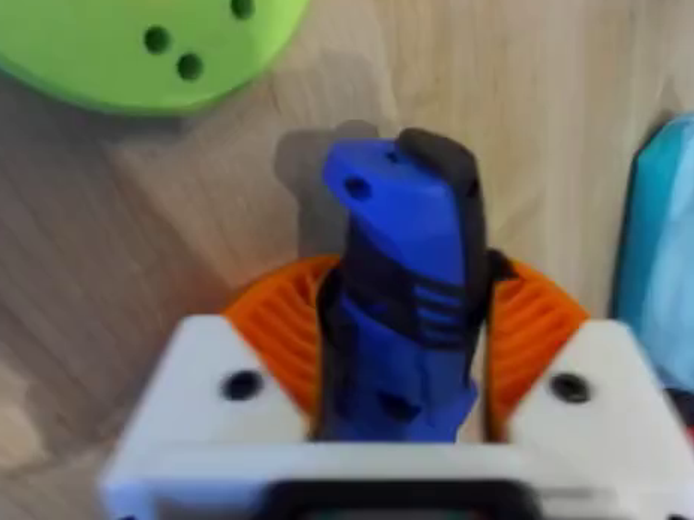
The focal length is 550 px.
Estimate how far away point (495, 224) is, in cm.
27.0
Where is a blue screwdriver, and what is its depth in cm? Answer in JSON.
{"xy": [403, 266], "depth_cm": 16.5}
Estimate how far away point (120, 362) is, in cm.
15.5
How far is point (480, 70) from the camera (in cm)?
22.2
